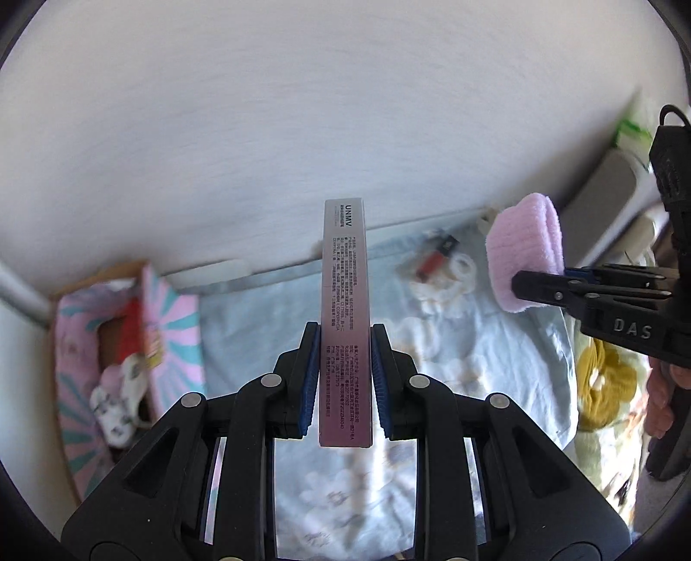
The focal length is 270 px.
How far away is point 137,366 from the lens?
0.188m

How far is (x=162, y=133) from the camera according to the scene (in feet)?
0.496

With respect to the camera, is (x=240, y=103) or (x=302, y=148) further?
(x=302, y=148)

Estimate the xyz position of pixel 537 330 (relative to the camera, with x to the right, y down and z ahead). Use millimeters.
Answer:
(283, 79, 310)

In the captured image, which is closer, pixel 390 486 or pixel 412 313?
pixel 390 486

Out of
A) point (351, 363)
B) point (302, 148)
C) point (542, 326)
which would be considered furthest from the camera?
point (542, 326)

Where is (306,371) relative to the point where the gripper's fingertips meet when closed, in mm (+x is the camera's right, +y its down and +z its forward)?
(-13, -2, -43)

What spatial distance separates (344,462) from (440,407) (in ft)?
0.764

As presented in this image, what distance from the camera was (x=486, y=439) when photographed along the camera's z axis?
0.192ft

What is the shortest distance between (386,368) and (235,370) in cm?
24.2

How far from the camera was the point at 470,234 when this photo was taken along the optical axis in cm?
39.2

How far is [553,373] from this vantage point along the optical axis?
282mm

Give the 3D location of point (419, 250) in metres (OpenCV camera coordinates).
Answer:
(0.106, -0.037, 0.368)

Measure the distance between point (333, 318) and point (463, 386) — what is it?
0.249 meters

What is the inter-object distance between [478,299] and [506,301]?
18.1cm

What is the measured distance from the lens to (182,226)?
0.775 ft

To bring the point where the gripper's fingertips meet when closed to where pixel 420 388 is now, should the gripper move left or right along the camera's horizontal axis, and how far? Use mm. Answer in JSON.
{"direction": "right", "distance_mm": 23}

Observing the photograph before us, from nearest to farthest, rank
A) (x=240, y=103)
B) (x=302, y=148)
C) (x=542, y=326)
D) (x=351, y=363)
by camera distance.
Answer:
(x=351, y=363) → (x=240, y=103) → (x=302, y=148) → (x=542, y=326)

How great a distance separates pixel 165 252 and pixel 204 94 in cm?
18.7

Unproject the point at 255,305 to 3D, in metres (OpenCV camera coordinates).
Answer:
(-0.110, 0.035, 0.313)

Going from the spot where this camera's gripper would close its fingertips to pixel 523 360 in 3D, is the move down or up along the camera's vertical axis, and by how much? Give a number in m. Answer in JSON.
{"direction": "down", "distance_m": 0.082}

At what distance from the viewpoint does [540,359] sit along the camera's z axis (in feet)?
0.978

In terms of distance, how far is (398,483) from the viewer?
0.725 ft

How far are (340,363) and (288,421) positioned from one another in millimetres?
44

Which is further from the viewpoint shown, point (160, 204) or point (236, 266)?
point (236, 266)

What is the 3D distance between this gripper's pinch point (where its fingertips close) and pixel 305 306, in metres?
0.195

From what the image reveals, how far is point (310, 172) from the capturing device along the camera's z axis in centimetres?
23.6
